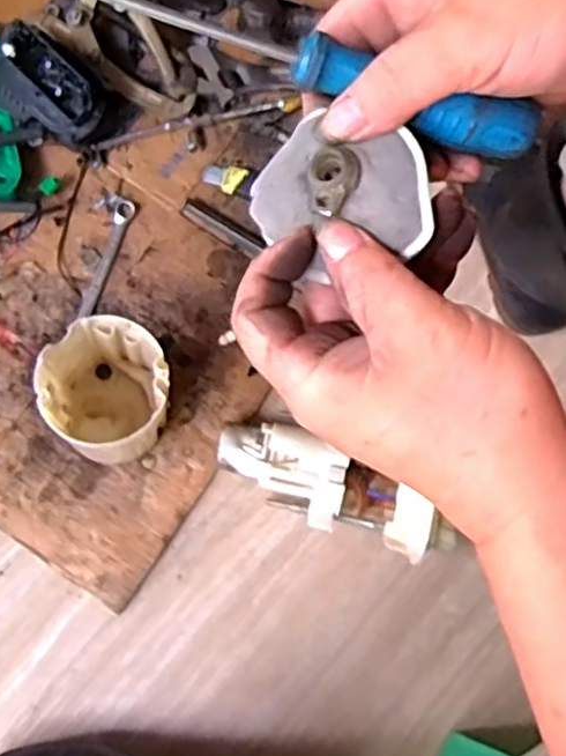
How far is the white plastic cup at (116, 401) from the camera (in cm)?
62.2
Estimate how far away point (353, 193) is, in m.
0.271
